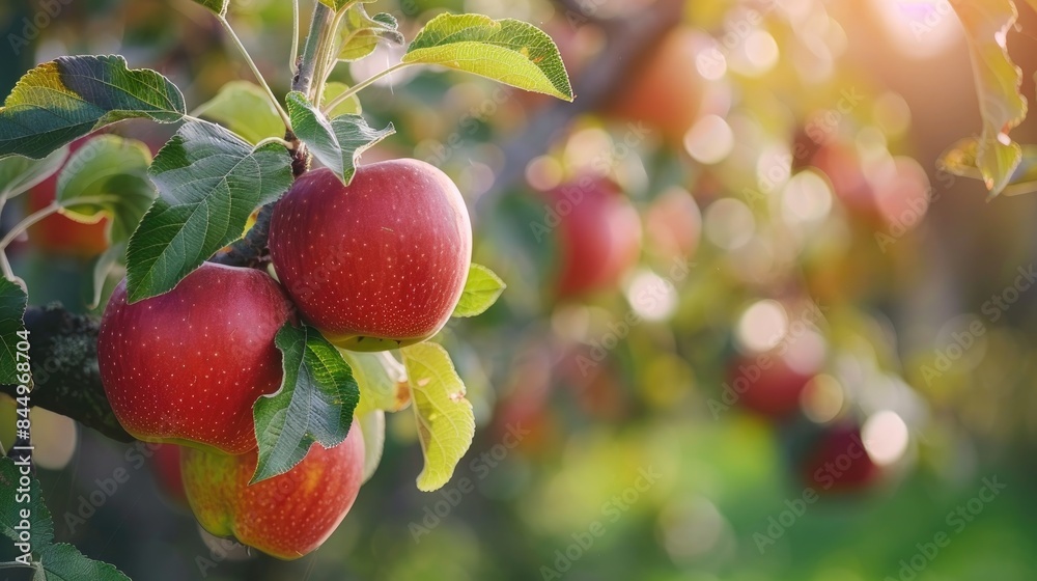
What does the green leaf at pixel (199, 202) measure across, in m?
0.041 meters
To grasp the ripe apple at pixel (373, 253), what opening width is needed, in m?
0.080 meters
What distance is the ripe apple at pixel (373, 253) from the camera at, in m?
0.582 meters
